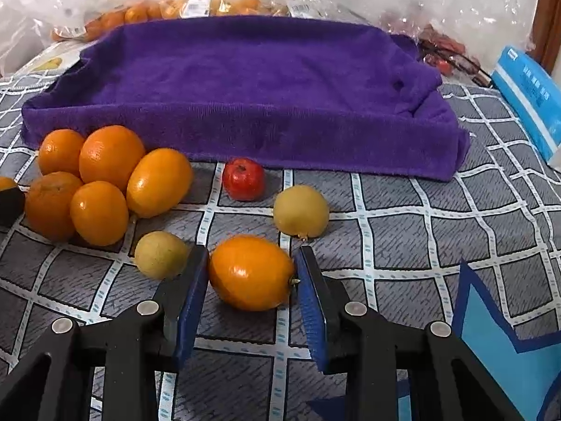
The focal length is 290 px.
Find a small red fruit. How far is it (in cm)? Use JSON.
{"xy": [242, 175], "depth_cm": 15.5}
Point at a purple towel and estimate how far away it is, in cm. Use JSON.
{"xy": [284, 92], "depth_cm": 23.2}
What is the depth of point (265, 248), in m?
0.111
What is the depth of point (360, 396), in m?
0.044
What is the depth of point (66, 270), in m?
0.126
